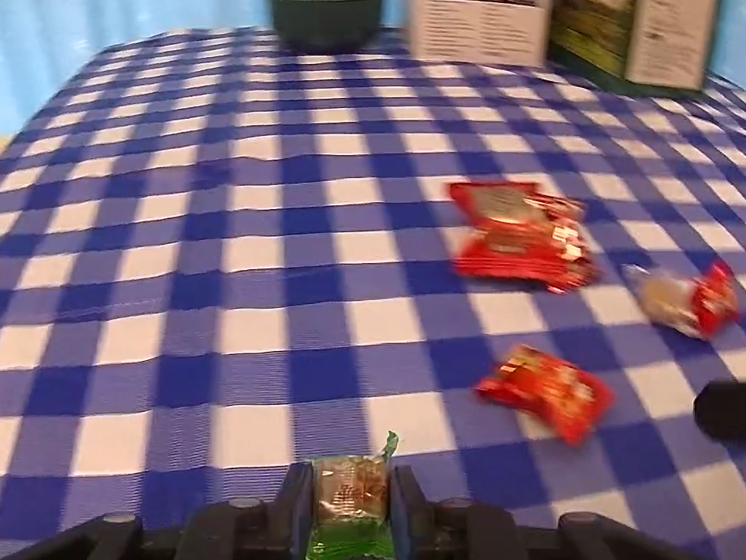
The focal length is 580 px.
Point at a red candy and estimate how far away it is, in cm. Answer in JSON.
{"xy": [567, 397], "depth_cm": 19.3}
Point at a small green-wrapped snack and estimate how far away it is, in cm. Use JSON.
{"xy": [349, 484], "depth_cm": 14.0}
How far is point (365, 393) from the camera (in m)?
0.214
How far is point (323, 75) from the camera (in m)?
0.473
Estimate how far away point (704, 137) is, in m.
0.407
